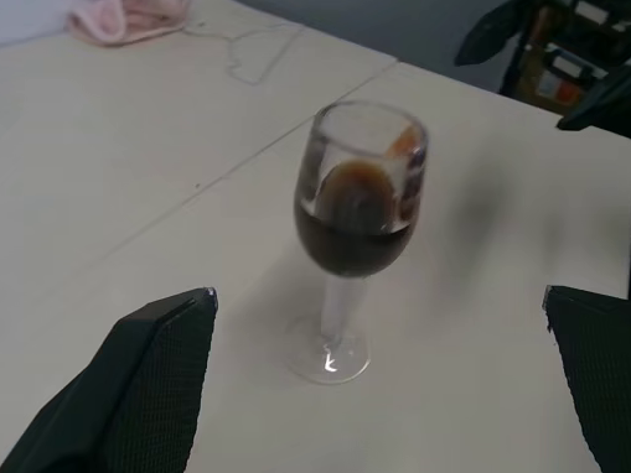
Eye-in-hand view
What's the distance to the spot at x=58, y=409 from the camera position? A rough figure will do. about 0.06 m
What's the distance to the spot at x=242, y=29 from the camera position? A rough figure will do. about 0.79 m
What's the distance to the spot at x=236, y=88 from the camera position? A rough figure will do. about 0.63 m
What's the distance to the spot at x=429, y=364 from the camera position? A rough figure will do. about 0.34 m
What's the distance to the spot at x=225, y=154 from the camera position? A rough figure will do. about 0.51 m
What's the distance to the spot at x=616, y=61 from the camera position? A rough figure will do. about 0.28 m
